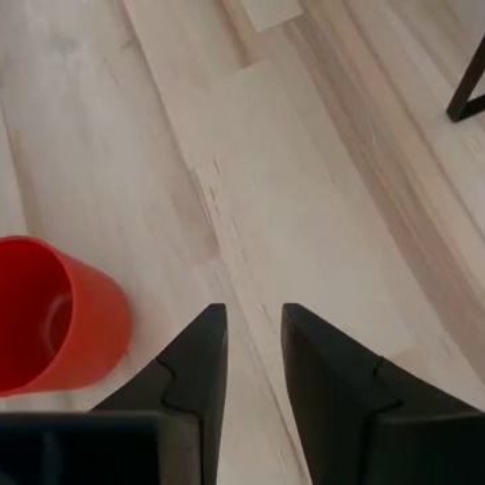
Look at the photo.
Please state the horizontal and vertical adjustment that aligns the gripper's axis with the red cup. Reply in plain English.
Move 14.1 centimeters left and 10.2 centimeters down.
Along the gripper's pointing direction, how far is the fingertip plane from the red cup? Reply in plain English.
Approximately 17.0 centimeters.
